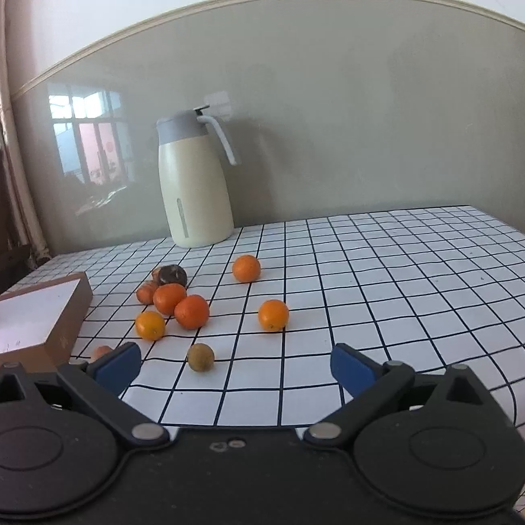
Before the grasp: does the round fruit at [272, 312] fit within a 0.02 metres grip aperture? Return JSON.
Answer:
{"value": false}
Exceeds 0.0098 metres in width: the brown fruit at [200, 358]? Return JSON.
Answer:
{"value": true}
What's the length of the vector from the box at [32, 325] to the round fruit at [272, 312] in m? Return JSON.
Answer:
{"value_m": 0.373}
